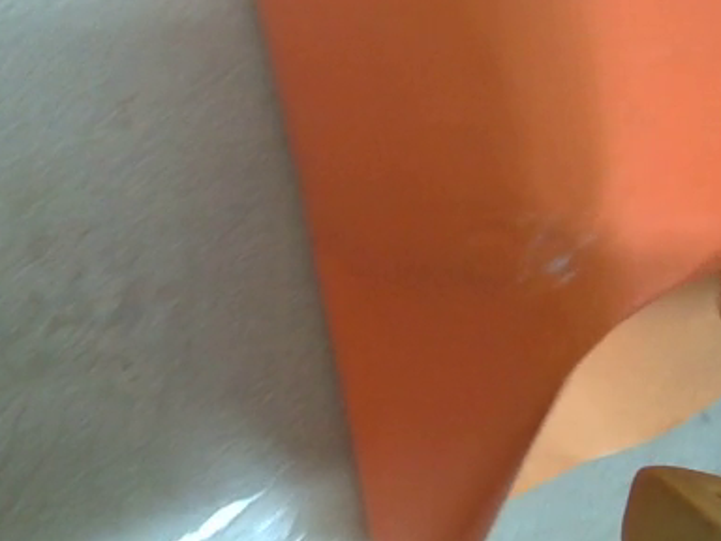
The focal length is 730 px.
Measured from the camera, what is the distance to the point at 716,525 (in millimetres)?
80

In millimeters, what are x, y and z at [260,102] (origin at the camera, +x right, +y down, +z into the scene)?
(-18, -30, 129)

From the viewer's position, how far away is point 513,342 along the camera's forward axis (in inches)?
3.32

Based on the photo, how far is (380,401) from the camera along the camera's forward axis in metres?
0.119

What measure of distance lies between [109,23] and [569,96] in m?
0.078

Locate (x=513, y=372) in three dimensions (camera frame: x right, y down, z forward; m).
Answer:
(0.017, 0.012, 0.086)

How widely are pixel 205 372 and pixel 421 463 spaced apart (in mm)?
40

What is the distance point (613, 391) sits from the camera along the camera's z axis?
0.557ft

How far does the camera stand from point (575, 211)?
0.242 ft

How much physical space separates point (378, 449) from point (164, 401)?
3.7 centimetres

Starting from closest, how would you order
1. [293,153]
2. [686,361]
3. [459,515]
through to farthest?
[459,515]
[293,153]
[686,361]

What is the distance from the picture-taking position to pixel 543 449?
0.161 meters

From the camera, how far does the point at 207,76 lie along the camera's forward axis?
12.3cm

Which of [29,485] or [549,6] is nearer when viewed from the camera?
[549,6]

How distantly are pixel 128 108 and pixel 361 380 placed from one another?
0.059 meters

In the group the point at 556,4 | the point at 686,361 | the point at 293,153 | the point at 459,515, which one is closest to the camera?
the point at 556,4

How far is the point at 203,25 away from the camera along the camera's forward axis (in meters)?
0.123

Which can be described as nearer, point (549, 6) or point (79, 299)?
point (549, 6)

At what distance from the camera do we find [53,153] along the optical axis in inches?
4.37

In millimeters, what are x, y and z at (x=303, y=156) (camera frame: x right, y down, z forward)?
(-10, -19, 123)

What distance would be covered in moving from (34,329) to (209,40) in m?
0.056

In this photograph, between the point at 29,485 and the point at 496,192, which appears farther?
the point at 29,485

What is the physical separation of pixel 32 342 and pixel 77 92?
0.040m
